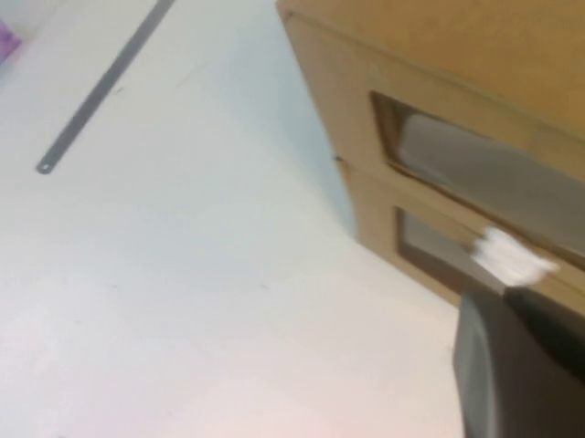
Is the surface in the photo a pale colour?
Yes, it's pale.
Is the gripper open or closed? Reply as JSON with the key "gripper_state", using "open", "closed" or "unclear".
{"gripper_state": "unclear"}
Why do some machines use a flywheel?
A flywheel stores rotational energy, which helps keep the machine's speed steady.
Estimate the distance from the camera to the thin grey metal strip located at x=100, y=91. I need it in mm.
The camera is 734mm from the thin grey metal strip located at x=100, y=91.
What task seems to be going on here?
Unclear; perhaps something with the box-like wooden object
